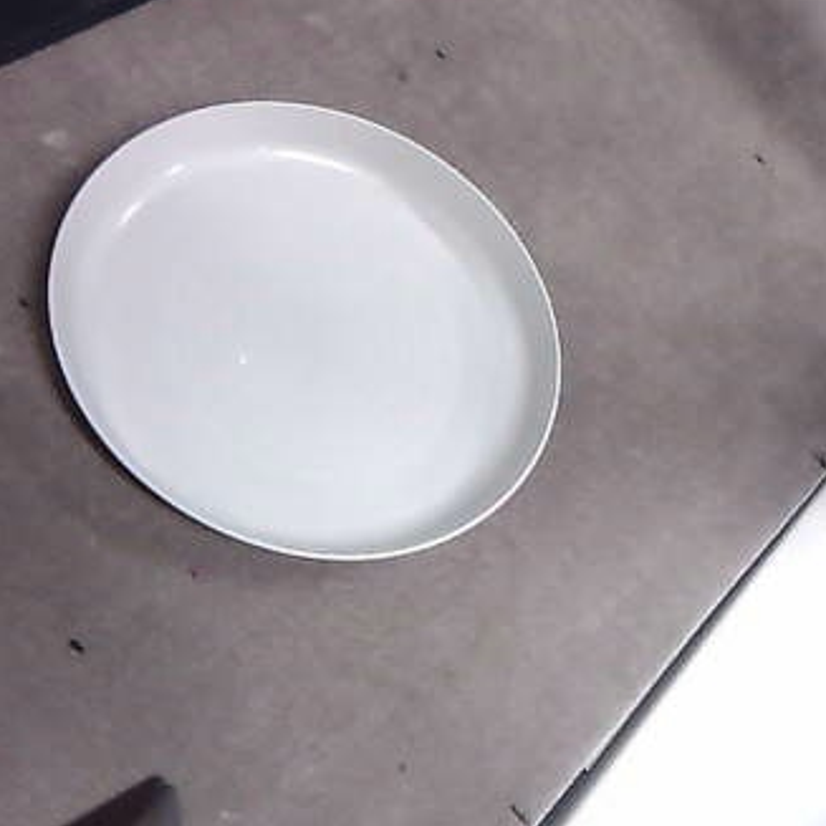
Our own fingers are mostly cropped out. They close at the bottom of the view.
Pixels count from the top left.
Prompt: How far from the tips of my gripper is the plate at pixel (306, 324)?
Response: 0.346 m.

